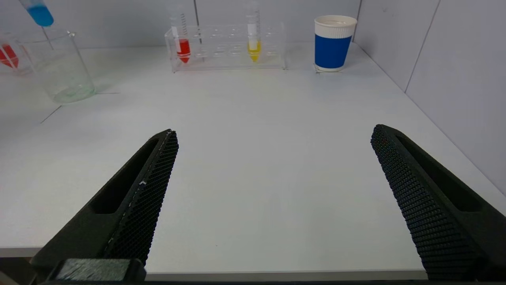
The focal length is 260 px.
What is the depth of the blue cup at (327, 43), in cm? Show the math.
Real span ≈ 6.3 cm
Edges: (315, 43), (349, 43)
Span in the image = 349 − 315 = 34 px
Distance from the camera = focal length × real span / span in the image = 260 × 6.3 / 34 = 48.2 cm
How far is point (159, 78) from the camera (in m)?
0.513
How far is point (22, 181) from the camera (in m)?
0.296
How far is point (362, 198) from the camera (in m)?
0.264
